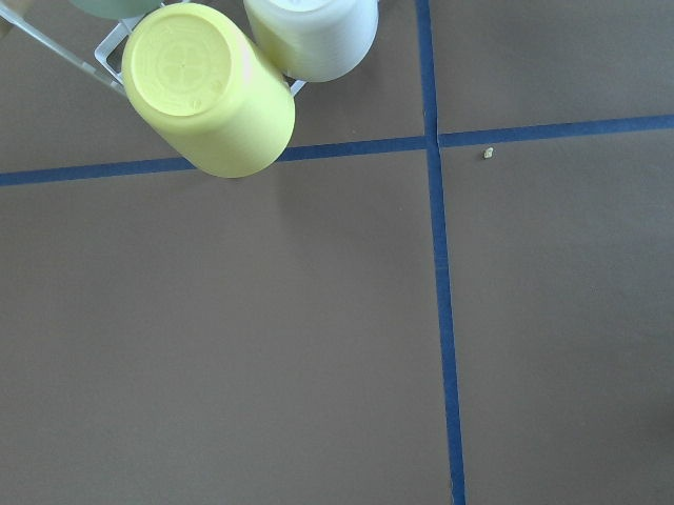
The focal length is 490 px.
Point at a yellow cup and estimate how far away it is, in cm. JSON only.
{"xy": [200, 81], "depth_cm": 20.7}
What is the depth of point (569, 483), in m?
0.355
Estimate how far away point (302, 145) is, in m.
0.364
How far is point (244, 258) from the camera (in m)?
0.367
